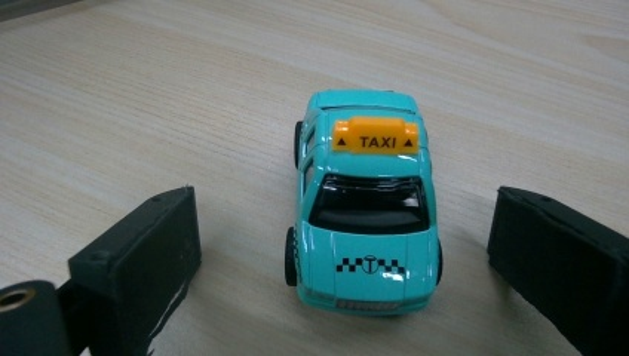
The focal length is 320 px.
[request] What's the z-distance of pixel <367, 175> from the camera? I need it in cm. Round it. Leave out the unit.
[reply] 8
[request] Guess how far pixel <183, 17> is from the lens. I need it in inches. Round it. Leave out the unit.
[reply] 6
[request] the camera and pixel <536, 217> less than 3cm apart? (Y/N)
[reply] N
